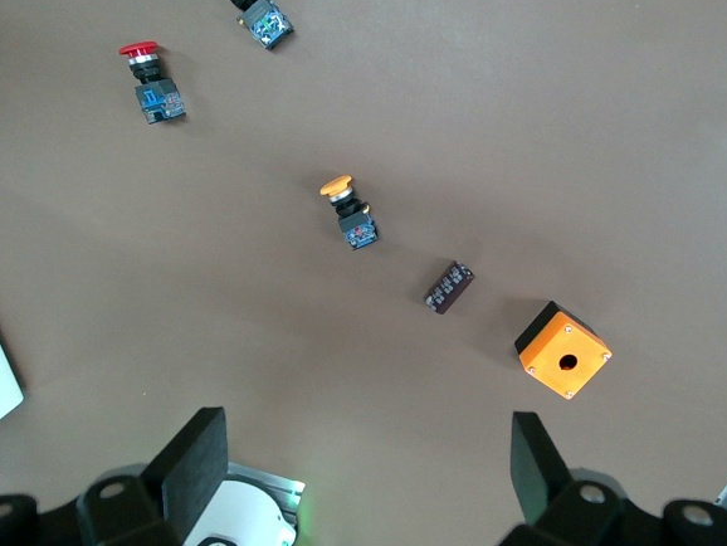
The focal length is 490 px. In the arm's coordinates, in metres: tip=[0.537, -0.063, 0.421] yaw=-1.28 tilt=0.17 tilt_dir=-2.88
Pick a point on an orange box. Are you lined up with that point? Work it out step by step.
Orange box: at (560, 350)
Where the gripper would land: (393, 196)
Offset right in the picture ≈ 0.191 m
Offset up in the picture ≈ -0.172 m
Picture right, in the arm's axes = (cos(yaw), sin(yaw)) = (cos(-1.28), sin(-1.28)) = (0.287, -0.958)
Picture up, in the arm's axes = (-sin(yaw), cos(yaw)) = (0.958, 0.287)
Move = offset right × picture right + offset up × picture up = 0.191 × (0.287, -0.958) + (-0.172) × (0.958, 0.287) = (-0.110, -0.232) m
Goal = tip + move = (0.537, -0.063) + (-0.110, -0.232) = (0.427, -0.295) m
Length of the move = √((-0.110)² + (-0.232)²) = 0.257 m
Lined up (within 0.02 m)? 0.257 ≥ 0.02, so no
